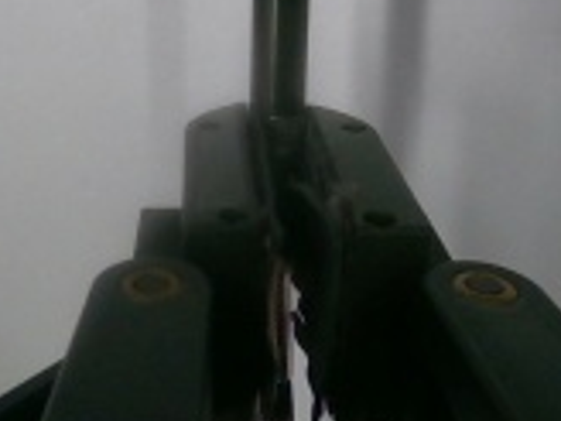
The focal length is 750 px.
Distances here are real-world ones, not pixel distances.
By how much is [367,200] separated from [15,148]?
4.53 inches

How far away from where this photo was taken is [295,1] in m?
0.09

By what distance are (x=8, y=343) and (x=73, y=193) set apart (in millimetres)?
43

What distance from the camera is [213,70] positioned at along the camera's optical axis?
16.1cm

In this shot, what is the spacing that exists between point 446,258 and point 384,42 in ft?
0.29

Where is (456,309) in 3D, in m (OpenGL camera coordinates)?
(0.016, -0.009, -0.071)

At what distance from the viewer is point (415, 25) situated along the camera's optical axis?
15.7 cm

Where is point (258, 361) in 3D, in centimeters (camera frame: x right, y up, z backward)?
(-0.3, -1.5, -7.9)

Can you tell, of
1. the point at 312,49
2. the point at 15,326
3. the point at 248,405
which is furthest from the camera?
the point at 15,326

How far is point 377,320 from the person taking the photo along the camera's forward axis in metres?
0.08

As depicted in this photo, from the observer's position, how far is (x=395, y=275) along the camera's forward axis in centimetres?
7.6

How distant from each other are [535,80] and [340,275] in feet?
0.33

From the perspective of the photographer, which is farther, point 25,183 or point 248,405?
point 25,183

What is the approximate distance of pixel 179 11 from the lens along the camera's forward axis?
15.8 centimetres

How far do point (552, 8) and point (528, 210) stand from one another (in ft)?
0.14

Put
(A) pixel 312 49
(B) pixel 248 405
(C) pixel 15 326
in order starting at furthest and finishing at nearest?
(C) pixel 15 326, (A) pixel 312 49, (B) pixel 248 405

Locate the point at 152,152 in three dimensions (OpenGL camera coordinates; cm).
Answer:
(-2.9, 1.3, -16.7)

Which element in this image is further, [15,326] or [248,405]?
[15,326]

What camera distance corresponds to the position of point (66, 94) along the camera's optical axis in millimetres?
164

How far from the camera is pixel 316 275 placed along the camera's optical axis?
8.2 cm

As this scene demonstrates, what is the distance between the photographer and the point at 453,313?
0.07m

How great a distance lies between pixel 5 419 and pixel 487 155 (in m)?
0.12
